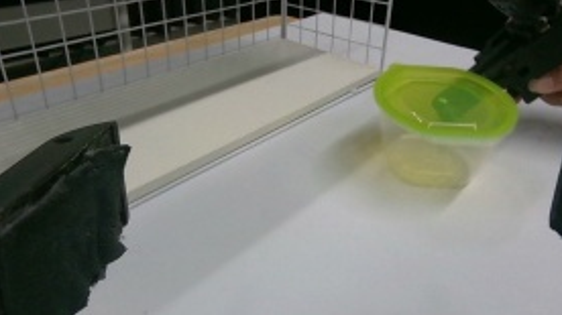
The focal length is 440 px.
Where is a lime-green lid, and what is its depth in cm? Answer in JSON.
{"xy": [448, 104], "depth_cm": 33.6}
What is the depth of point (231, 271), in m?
0.255
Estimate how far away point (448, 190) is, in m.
0.334
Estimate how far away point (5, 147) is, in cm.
32.9
